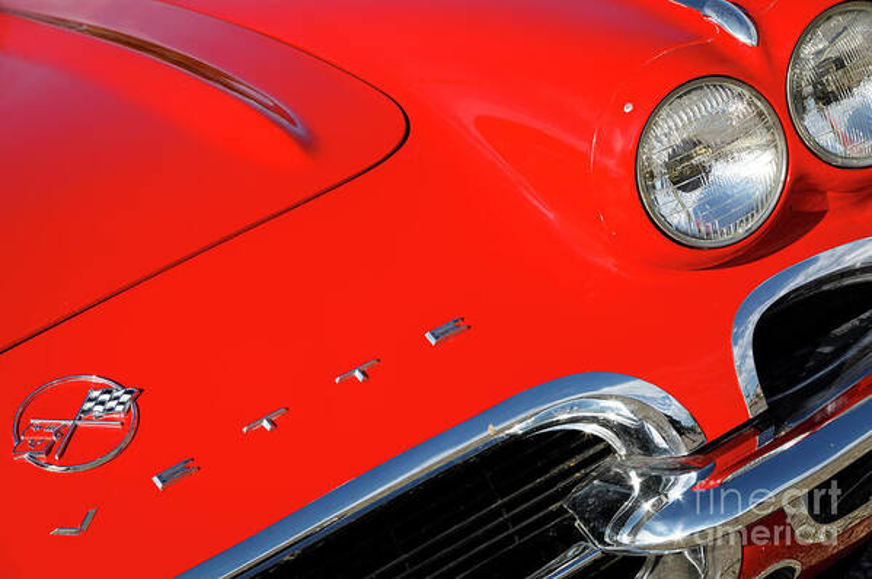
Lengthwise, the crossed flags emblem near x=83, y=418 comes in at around 0.1 m.
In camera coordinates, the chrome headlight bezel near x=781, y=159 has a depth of 1.2 m.
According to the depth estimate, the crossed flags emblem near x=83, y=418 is 1.2 m from the camera.
